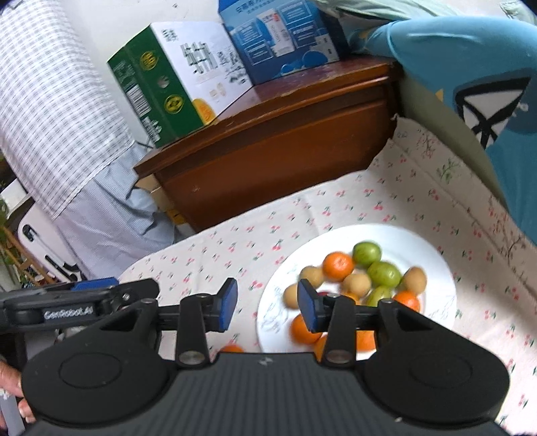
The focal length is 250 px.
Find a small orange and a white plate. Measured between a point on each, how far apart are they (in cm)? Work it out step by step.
Small orange: pixel (338, 264), depth ~ 25.0 cm
White plate: pixel (405, 249), depth ~ 24.5 cm
Gap across the image ~ 8.1 cm
Depth gap = 25.0 - 24.5 = 0.5 cm
Distance = sqrt(gap across the image**2 + depth gap**2) = sqrt(8.1**2 + 0.5**2) = 8.1 cm
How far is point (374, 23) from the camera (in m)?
0.30
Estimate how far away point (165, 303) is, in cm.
35.8
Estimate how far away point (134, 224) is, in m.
0.64
